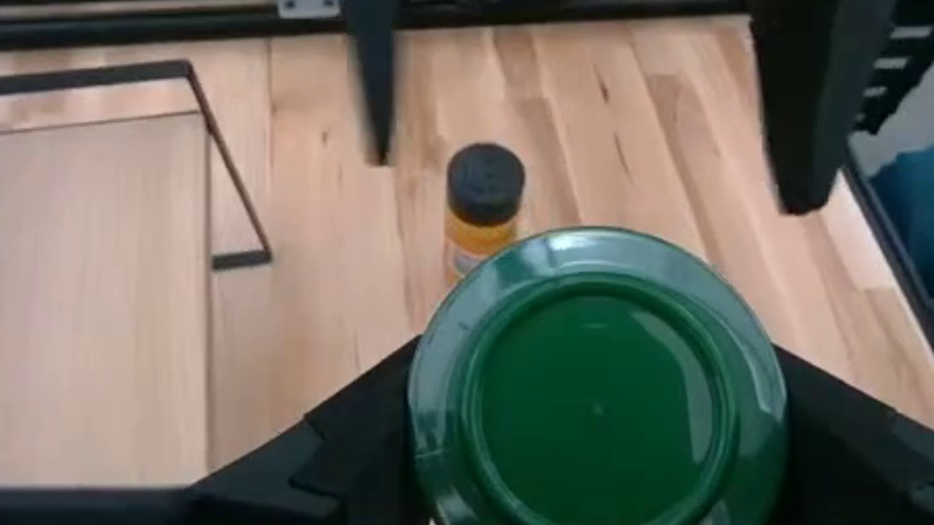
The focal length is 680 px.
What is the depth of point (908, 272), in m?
0.509
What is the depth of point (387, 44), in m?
0.112
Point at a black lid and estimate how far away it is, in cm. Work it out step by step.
Pixel: (486, 177)
Opposite edges: (485, 144), (485, 225)
Apparent span = 225 - 144 = 81 px
Real span ≈ 4.8 cm
Depth = focal length · real span / apparent span = 680 · 4.8 / 81 = 40.3 cm
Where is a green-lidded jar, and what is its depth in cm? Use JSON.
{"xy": [598, 397], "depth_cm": 7.7}
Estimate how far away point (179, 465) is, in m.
0.251
